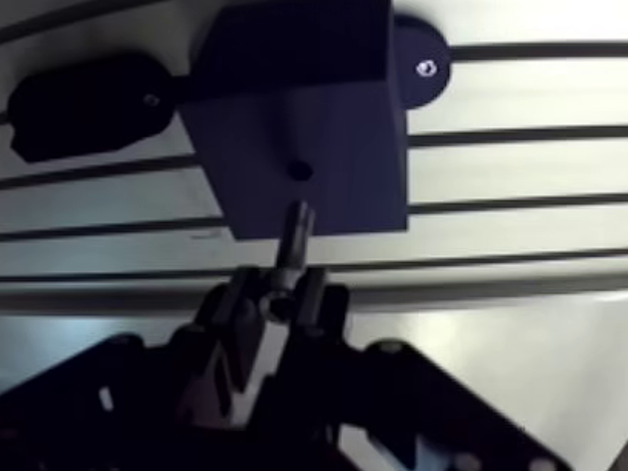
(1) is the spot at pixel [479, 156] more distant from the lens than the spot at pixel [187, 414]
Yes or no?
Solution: yes
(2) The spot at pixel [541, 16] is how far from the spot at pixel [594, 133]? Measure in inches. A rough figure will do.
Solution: approx. 3 inches
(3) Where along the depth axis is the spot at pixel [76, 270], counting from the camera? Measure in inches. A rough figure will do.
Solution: approx. 16 inches
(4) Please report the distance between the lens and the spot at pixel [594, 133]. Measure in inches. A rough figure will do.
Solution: approx. 11 inches
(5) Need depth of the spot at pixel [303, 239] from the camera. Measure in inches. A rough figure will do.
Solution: approx. 8 inches
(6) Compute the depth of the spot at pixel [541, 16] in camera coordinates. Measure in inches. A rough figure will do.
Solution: approx. 9 inches
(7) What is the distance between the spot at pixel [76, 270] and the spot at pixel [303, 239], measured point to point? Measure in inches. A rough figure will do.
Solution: approx. 11 inches
